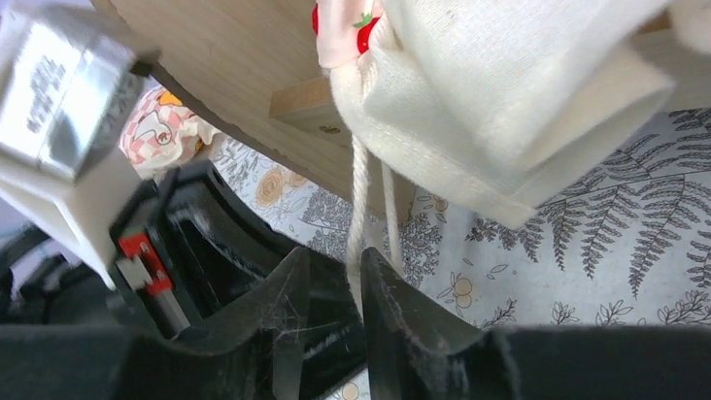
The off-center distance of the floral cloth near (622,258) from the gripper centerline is 127 millimeters to the right.
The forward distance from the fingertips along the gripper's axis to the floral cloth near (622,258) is 18 millimeters.
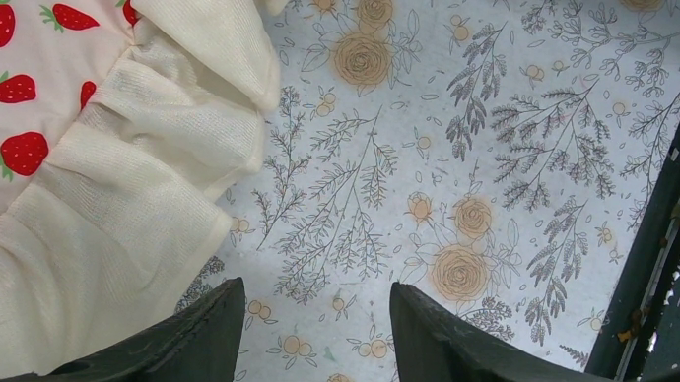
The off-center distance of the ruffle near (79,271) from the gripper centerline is 87 millimeters to the left.
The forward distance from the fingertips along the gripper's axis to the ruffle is 9 millimeters.
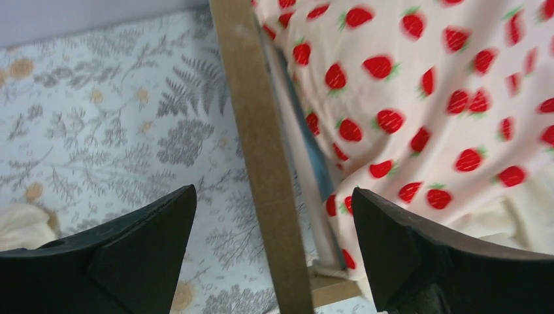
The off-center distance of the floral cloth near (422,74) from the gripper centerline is 90 millimeters to the right.
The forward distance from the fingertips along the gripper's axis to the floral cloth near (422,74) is 68 millimeters.
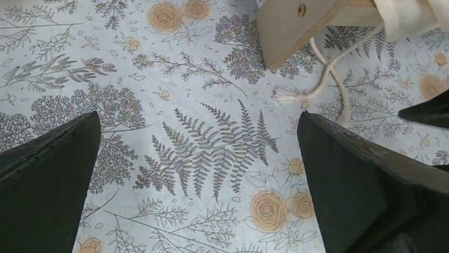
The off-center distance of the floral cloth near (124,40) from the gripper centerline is 86 millimeters to the left.
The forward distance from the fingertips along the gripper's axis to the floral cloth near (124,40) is 197 millimeters.
